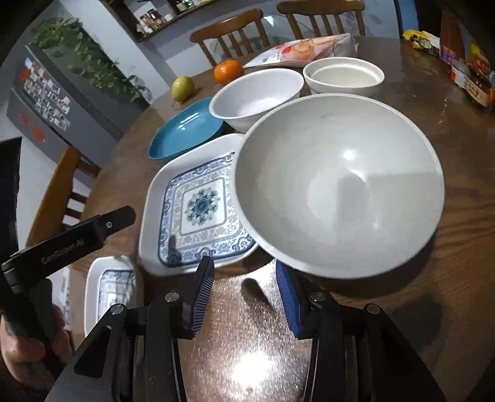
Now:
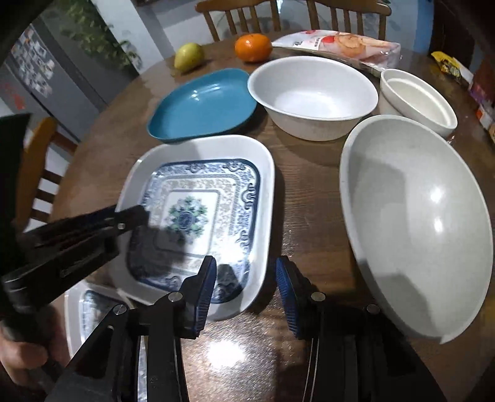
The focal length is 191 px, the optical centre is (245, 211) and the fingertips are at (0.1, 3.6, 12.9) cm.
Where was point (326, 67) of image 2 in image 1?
[269, 76]
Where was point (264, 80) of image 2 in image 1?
[224, 101]
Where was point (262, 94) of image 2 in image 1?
[223, 111]
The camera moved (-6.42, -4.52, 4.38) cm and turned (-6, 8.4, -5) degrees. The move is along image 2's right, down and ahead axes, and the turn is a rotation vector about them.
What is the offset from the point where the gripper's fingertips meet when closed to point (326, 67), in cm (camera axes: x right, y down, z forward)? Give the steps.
Match in image 1: (269, 76)
Lens distortion: too large to triangulate
Depth ≈ 14.1 cm
Right of the camera ≈ 8.3 cm
Down from the camera ≈ -14.7 cm
Offset = (right, down, depth) − fingertips = (8.3, -14.7, 14.1) − (0.1, 3.6, 12.9) = (8.2, -18.3, 1.2) cm
Would closing now pinch that exact spot? no
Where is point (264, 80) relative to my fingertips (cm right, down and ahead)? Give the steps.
Match in image 1: (224, 101)
Lens distortion: too large to triangulate
Depth ≈ 15.8 cm
Right of the camera ≈ 1.9 cm
Down from the camera ≈ -13.1 cm
Offset = (right, down, depth) − fingertips = (1.9, -13.1, 15.8) − (0.1, 3.6, 12.9) = (1.8, -16.7, 2.9) cm
Would closing now pinch that exact spot? no
